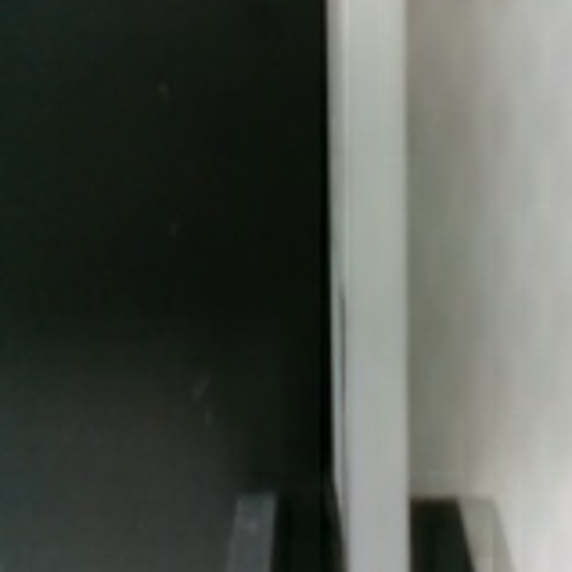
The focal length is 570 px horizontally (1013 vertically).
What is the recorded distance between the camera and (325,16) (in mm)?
97

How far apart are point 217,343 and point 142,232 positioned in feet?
0.056

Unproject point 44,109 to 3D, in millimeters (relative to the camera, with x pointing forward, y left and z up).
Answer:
(100, 41, 17)

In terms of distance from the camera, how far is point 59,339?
0.104 m

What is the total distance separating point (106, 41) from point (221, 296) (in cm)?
3.1

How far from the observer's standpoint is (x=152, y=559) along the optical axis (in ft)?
0.354

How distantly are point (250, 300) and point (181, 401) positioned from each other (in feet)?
0.053

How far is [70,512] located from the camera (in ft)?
0.352

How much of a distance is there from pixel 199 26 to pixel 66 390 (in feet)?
0.142

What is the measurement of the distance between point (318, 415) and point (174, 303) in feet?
0.093

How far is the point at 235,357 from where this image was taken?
103mm

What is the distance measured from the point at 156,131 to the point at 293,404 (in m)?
0.036

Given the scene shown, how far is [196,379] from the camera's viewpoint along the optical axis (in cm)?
10.4

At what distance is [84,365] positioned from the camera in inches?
4.11

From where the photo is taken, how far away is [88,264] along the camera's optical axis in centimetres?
10.3

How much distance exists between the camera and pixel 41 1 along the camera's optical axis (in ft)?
0.323

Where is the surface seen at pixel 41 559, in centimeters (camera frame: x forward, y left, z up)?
(10.8, 4.4, -2.8)

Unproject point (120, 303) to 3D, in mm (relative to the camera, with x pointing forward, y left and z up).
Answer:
(103, 29, -2)
